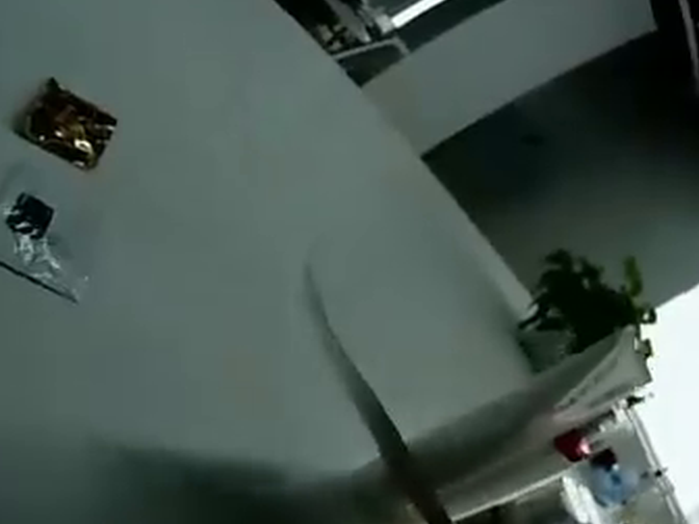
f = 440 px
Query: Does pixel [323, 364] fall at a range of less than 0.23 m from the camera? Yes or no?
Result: no
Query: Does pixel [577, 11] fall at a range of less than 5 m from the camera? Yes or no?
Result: yes
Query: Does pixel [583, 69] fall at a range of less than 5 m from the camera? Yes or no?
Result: yes
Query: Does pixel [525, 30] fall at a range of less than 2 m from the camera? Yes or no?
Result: no
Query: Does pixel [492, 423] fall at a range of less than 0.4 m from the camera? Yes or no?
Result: yes
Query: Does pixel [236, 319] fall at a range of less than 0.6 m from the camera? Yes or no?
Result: yes
